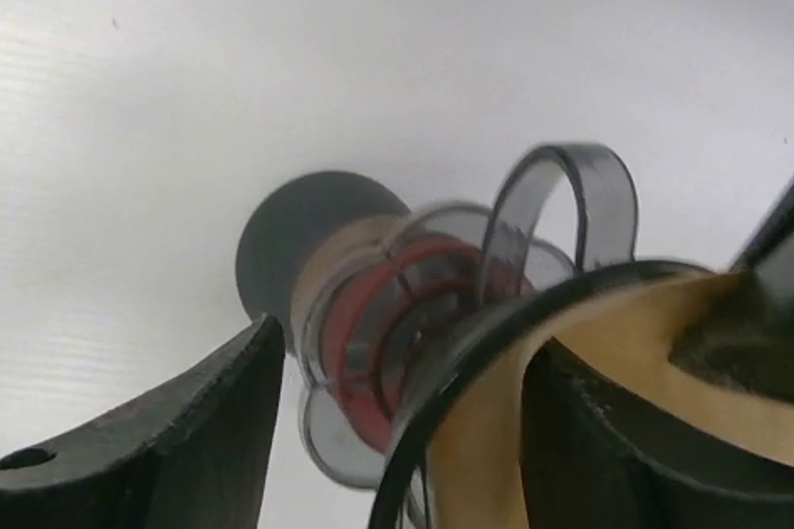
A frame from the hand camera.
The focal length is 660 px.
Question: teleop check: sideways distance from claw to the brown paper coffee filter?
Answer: 4.5 centimeters to the right

